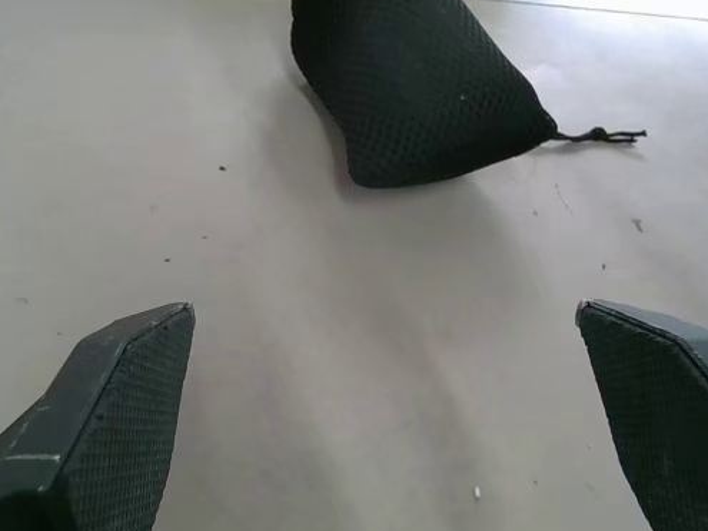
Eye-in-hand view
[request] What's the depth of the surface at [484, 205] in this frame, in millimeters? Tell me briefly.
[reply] About 219 millimetres from the camera.
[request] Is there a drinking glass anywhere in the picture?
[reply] No
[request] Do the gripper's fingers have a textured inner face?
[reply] Yes, they do
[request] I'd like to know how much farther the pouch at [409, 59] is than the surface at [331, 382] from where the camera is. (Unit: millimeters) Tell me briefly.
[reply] That's about 57 millimetres.
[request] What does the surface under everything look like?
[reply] Smooth, pale grey, with small specks
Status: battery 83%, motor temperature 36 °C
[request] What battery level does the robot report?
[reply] The robot reports a battery level of 83%.
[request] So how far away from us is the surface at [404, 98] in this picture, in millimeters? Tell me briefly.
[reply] The surface at [404, 98] sits about 202 millimetres away.
